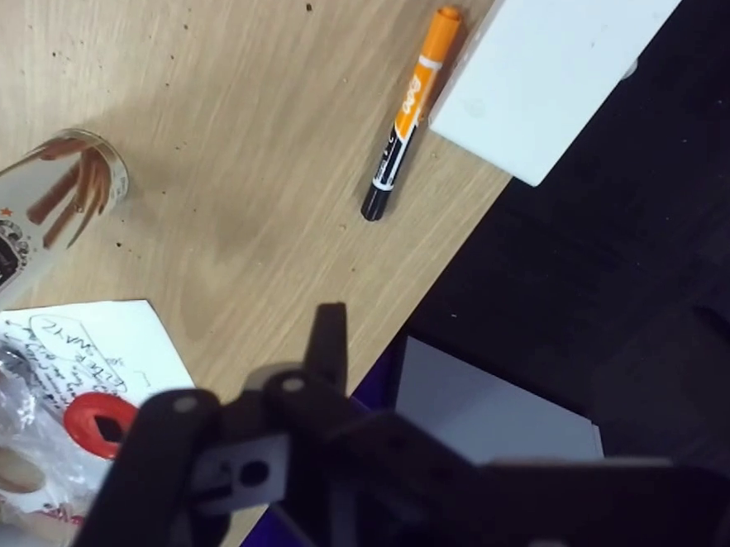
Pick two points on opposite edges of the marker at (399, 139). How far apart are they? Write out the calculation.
Real span ≈ 15.8 cm
Endpoints: (368, 220), (452, 7)
Span in pixels = √((452 − 368)² + (220 − 7)²) = 229 px
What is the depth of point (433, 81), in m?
0.386
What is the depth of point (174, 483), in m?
0.088
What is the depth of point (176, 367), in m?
0.602
